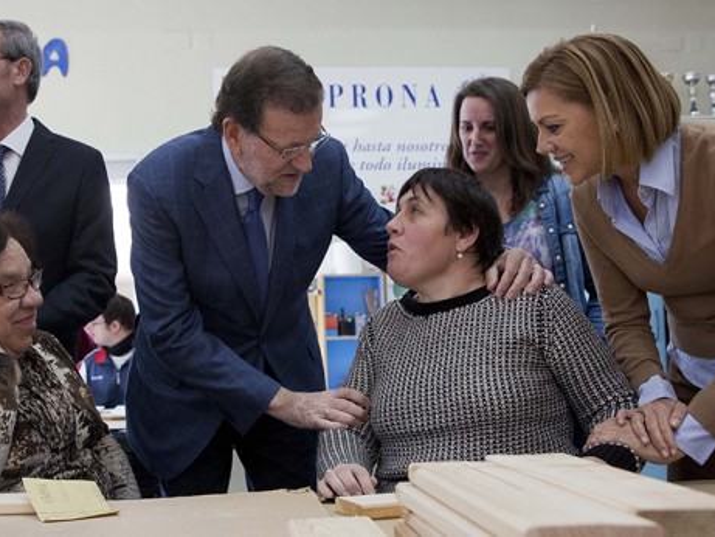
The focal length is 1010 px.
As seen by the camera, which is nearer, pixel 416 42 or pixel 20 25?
pixel 20 25

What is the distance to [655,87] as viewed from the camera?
5.94 feet

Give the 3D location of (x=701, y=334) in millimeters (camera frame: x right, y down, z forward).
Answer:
(681, 131, 2028)

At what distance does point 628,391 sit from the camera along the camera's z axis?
6.33ft

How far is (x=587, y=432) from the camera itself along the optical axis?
1.99m

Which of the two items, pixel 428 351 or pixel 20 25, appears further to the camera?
pixel 20 25

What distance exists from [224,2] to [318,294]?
204 cm

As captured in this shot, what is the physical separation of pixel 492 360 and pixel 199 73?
4971 mm

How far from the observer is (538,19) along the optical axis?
22.6 feet

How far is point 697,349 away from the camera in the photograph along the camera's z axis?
205cm

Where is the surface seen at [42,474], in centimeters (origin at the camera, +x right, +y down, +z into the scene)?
(-58, 38, 184)

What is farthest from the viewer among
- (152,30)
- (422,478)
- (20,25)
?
(152,30)

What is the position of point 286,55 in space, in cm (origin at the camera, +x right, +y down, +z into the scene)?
(-15, -45, 214)

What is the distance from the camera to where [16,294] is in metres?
1.94

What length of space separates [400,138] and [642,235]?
476 cm

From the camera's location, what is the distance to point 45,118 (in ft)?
20.9

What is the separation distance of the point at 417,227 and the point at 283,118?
1.18 ft

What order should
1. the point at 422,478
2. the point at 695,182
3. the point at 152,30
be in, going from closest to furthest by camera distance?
the point at 422,478 → the point at 695,182 → the point at 152,30

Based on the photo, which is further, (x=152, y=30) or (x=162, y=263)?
(x=152, y=30)

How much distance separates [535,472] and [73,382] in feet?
4.44

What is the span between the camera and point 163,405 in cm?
228

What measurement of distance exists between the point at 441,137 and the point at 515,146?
4.20 m

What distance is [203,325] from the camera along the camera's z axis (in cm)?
226
